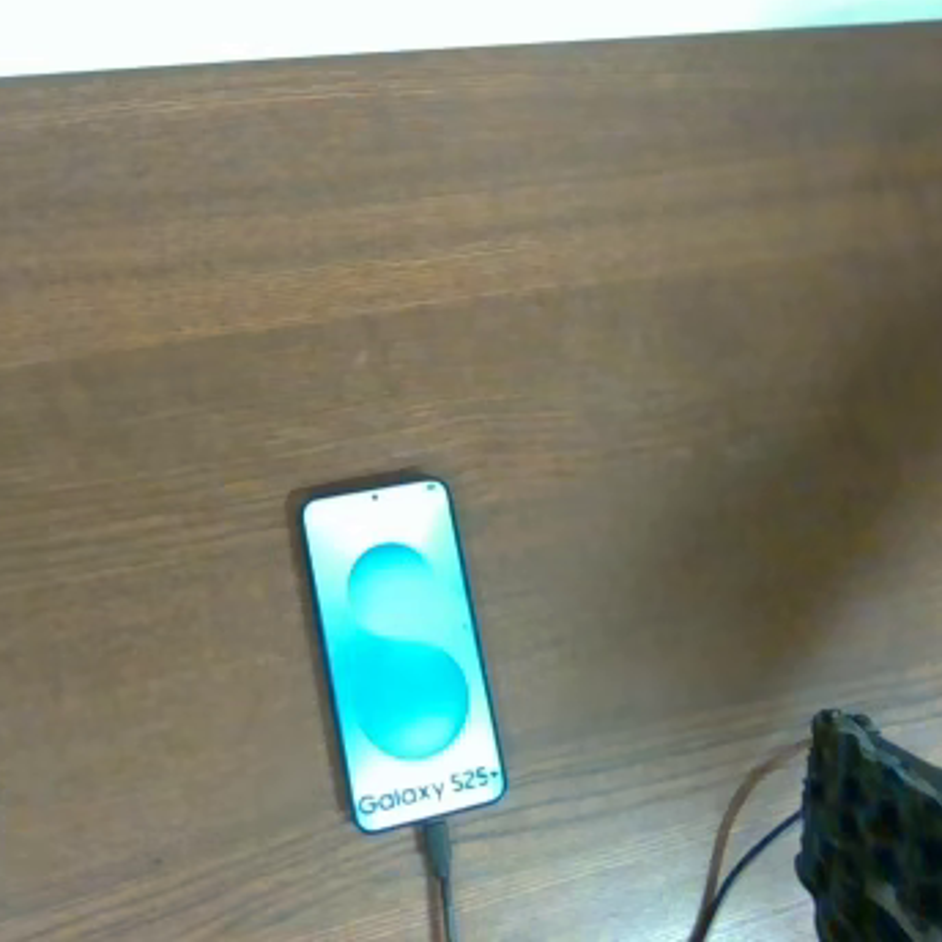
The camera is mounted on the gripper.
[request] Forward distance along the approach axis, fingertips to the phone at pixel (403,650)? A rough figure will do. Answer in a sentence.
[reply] Looking down the gripper's axis, the fingertips are behind the phone at pixel (403,650) by 27 centimetres.
